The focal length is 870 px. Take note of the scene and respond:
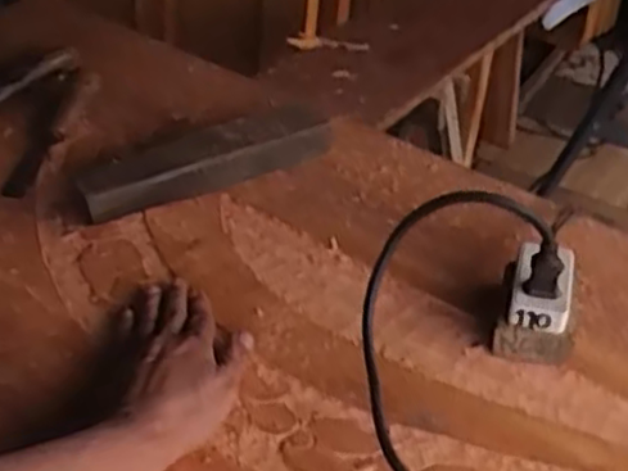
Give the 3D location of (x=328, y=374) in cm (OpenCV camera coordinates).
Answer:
(1.1, 10.7, 67.2)

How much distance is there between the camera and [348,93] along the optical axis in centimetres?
105.6

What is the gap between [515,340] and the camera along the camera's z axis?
666mm

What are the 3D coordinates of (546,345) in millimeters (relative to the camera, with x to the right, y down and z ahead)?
(177, 84, 667)

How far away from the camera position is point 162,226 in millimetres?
806

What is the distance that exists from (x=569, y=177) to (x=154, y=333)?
6.441 feet

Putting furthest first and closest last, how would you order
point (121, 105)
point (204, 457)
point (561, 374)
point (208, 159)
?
point (121, 105) > point (208, 159) > point (561, 374) > point (204, 457)

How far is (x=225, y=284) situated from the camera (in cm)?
74.5

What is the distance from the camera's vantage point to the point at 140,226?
31.96 inches

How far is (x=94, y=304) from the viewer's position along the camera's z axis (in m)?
0.729

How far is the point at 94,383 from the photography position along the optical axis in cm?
62.7

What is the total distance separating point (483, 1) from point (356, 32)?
7.17 inches

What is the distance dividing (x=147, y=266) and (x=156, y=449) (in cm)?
24.1

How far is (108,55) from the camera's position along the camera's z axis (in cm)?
101.4

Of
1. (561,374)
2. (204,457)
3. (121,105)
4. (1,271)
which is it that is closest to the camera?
(204,457)

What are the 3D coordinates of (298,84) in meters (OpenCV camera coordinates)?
(-0.018, -0.179, 1.029)

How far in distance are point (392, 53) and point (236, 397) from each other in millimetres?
628

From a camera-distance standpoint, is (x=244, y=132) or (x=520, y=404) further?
(x=244, y=132)

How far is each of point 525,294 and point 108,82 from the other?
0.534m

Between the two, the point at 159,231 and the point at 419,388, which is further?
the point at 159,231

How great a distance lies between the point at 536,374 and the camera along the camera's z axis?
66.9 cm

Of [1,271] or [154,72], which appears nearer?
[1,271]

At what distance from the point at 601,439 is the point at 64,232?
49.1 centimetres
